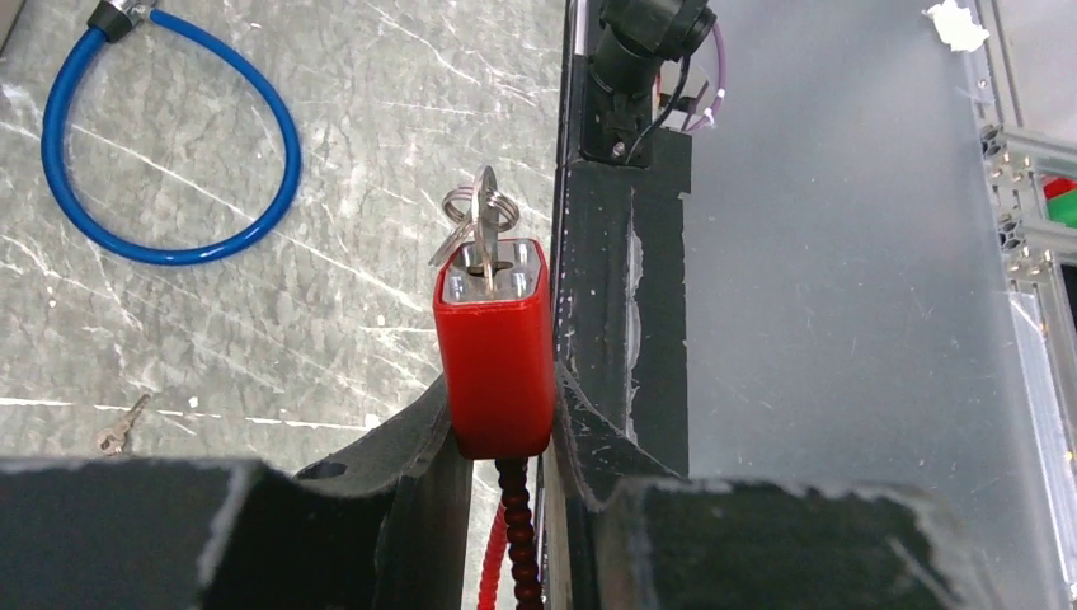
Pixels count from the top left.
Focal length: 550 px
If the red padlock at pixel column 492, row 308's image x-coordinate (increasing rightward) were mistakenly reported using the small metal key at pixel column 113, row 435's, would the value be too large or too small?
Too small.
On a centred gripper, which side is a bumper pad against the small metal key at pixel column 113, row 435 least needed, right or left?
Right.
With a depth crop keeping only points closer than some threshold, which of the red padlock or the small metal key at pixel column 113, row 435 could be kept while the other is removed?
The red padlock.
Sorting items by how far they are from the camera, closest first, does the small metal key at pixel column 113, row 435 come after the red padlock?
Yes.
